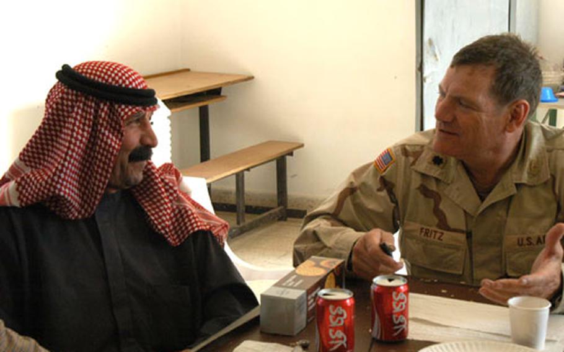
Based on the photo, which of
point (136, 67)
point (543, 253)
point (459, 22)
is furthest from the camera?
point (136, 67)

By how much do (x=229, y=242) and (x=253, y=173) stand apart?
0.80 m

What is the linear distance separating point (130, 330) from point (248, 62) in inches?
151

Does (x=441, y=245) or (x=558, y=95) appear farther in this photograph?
(x=558, y=95)

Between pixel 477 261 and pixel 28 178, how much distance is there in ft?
3.92

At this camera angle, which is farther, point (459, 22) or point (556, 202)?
point (459, 22)

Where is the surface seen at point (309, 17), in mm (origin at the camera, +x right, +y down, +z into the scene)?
(180, -1035, 5582)

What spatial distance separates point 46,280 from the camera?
2.09 m

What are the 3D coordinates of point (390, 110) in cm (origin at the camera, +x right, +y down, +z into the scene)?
(69, -42, 548)

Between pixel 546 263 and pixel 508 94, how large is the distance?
1.69 ft

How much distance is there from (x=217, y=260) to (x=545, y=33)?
3553mm

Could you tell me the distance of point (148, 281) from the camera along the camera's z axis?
7.45 ft

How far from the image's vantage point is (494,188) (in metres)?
2.30

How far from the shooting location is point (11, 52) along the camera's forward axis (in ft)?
15.2

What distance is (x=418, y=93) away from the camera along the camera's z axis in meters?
4.75

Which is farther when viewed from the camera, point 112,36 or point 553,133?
point 112,36

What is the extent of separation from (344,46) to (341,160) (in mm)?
755

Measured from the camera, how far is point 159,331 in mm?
2289

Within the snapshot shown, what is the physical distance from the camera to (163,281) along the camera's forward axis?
230 cm

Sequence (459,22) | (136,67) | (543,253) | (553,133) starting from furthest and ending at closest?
(136,67) > (459,22) > (553,133) > (543,253)

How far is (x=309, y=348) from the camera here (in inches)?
68.7

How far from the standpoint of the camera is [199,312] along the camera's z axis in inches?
92.0

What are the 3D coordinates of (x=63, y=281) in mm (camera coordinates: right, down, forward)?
(-541, 262, 2123)
